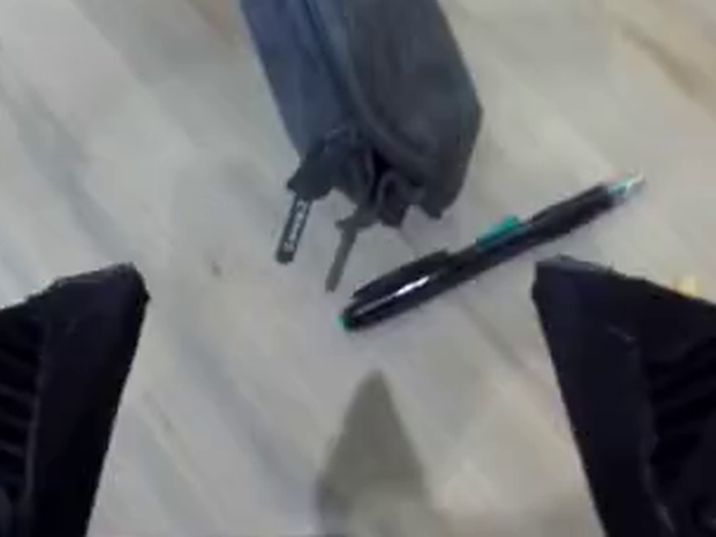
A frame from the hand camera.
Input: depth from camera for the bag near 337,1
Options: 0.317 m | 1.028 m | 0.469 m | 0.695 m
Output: 0.317 m
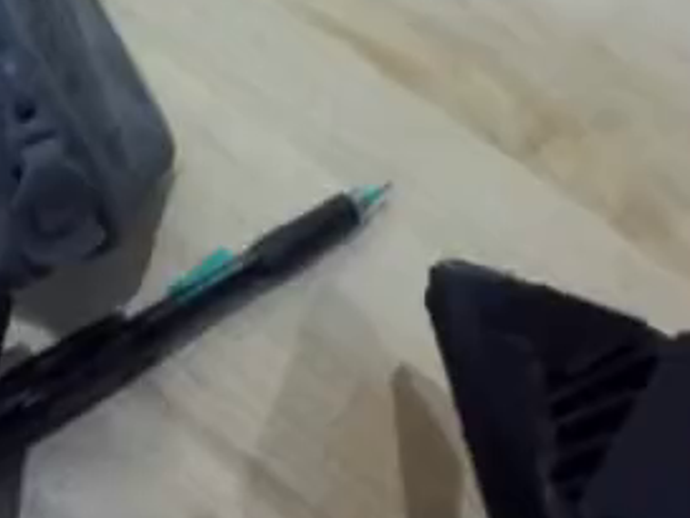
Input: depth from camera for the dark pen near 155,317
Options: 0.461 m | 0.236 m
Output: 0.236 m
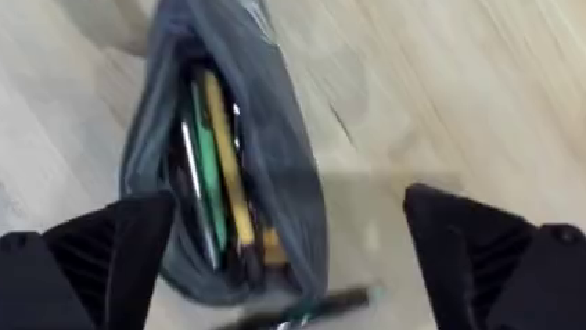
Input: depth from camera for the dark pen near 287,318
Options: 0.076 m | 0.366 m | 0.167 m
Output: 0.366 m
